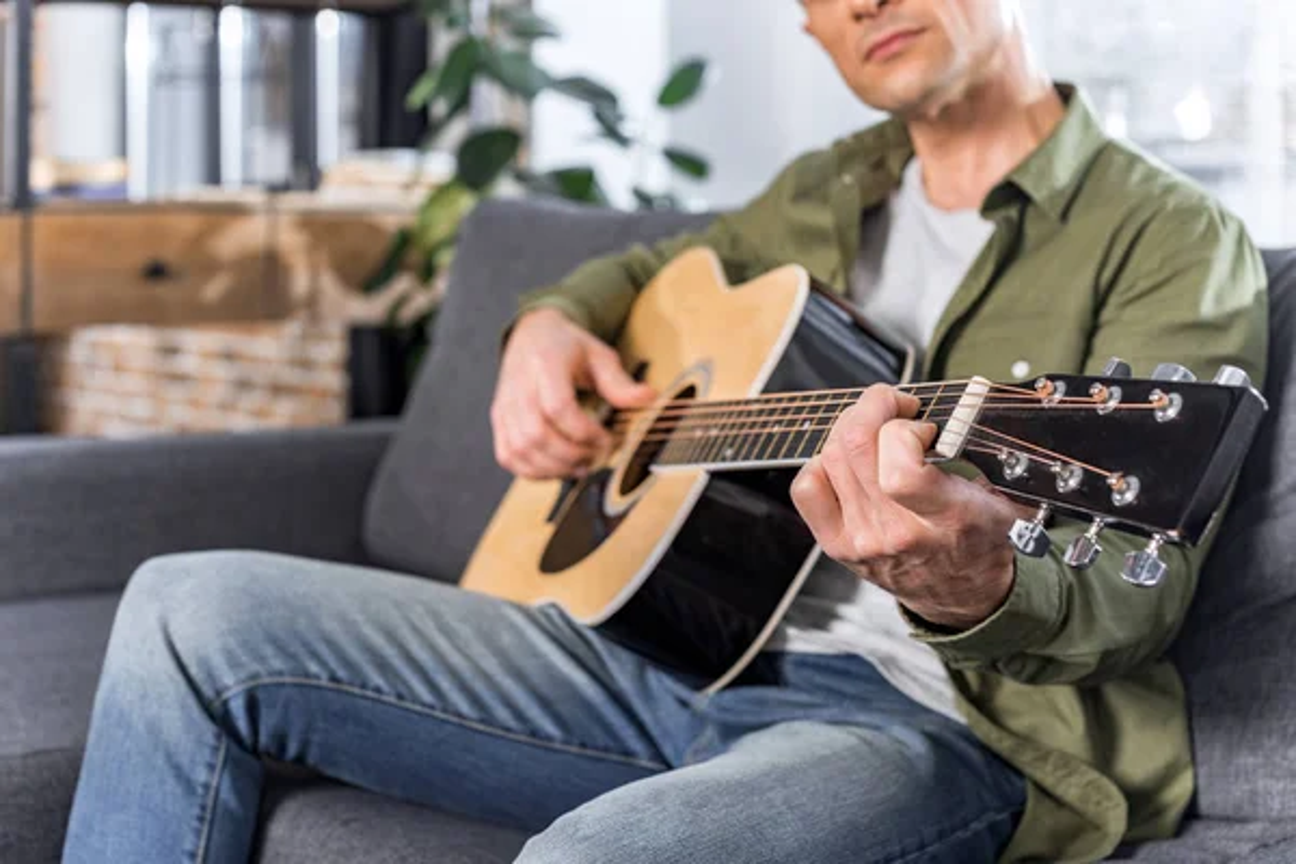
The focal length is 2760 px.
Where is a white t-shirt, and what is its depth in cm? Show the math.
Position in the image: (910, 312)
Endpoints: (862, 653), (919, 165)
Span in the image = √((919 - 862)² + (653 - 165)²) = 491 px
Real span ≈ 35.4 cm
Depth = focal length · real span / span in the image = 2760 · 35.4 / 491 = 199.0 cm
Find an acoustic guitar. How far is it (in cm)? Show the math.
Position in the image: (774, 411)
Endpoints: (502, 502), (1260, 411)
Span in the image = √((1260 - 502)² + (502 - 411)²) = 763 px
Real span ≈ 52.5 cm
Depth = focal length · real span / span in the image = 2760 · 52.5 / 763 = 189.9 cm
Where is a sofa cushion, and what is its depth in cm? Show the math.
Position in the image: (465, 370)
Endpoints: (387, 564), (564, 206)
Span in the image = √((564 - 387)² + (564 - 206)²) = 399 px
Real span ≈ 36.6 cm
Depth = focal length · real span / span in the image = 2760 · 36.6 / 399 = 253.2 cm
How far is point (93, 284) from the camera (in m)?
3.40
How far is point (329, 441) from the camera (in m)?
2.63
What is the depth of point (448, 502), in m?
2.49
